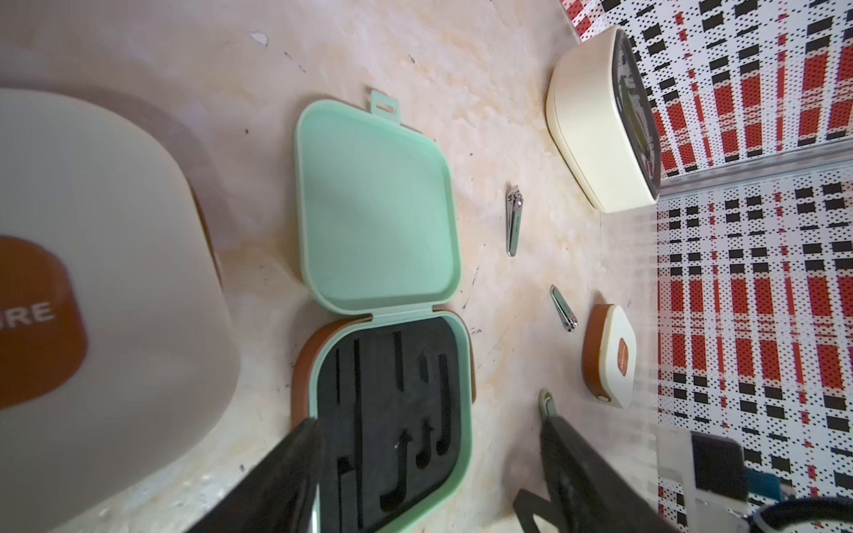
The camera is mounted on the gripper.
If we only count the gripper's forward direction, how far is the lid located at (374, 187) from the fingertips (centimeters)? 11.4cm
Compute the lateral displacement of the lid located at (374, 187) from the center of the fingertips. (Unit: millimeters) 32mm left
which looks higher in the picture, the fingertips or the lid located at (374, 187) the lid located at (374, 187)
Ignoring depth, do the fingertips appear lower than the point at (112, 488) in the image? no
